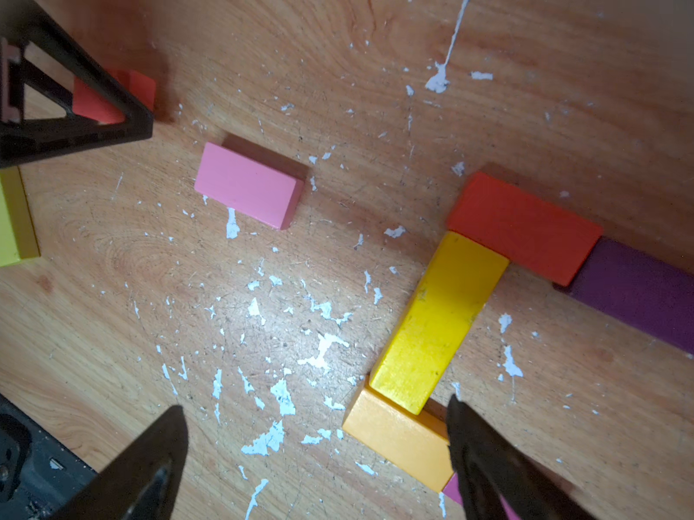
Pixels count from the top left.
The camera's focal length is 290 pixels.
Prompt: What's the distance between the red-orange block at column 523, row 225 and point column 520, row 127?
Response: approximately 4.8 centimetres

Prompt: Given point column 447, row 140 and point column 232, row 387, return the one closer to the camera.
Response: point column 447, row 140

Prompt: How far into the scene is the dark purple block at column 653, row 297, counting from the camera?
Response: approximately 14.2 centimetres

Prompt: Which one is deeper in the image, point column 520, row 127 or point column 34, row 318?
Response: point column 34, row 318

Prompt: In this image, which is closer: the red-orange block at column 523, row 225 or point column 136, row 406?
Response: the red-orange block at column 523, row 225

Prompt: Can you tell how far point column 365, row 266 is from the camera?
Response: approximately 17.3 centimetres

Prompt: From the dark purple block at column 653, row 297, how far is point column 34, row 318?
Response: approximately 40.0 centimetres

